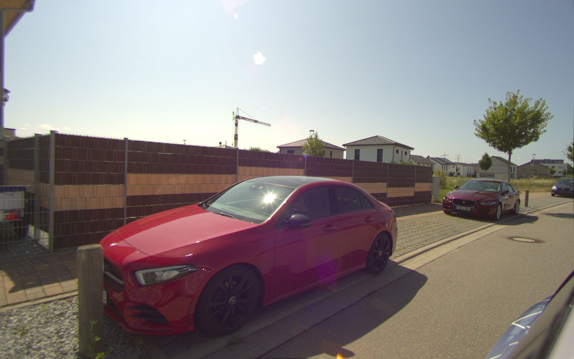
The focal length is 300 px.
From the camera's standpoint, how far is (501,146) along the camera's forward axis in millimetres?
15460

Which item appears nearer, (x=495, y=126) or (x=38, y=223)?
(x=38, y=223)

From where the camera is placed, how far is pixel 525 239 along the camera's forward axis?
288 inches

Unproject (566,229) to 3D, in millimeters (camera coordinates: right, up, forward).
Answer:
(8417, -1537, 8834)

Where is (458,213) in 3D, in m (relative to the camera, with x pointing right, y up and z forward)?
(6.64, -1.37, 11.21)

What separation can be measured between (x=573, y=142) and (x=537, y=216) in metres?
22.3

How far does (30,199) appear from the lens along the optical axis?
5.38 metres

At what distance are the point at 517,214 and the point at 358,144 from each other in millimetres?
43873

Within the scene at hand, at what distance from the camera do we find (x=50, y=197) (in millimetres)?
4738

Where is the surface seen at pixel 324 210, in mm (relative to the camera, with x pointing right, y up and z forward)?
(574, -456, 4118)

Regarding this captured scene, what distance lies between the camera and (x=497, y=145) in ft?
50.9

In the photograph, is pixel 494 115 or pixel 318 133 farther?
pixel 318 133

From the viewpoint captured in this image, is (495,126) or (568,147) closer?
(495,126)

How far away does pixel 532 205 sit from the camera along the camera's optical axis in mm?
14904

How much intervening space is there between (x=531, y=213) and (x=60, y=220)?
16.3 m

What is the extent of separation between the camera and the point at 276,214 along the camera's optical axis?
4764 millimetres

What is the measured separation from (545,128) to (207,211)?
702 inches

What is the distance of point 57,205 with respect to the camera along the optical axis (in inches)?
187

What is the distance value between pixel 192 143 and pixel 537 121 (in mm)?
16030

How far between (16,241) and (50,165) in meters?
1.47

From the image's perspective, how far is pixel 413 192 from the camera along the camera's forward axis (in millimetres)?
13906

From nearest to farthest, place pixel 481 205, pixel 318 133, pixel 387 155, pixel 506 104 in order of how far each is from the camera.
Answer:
pixel 481 205, pixel 506 104, pixel 318 133, pixel 387 155

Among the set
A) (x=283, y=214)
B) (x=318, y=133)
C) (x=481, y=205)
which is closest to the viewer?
(x=283, y=214)
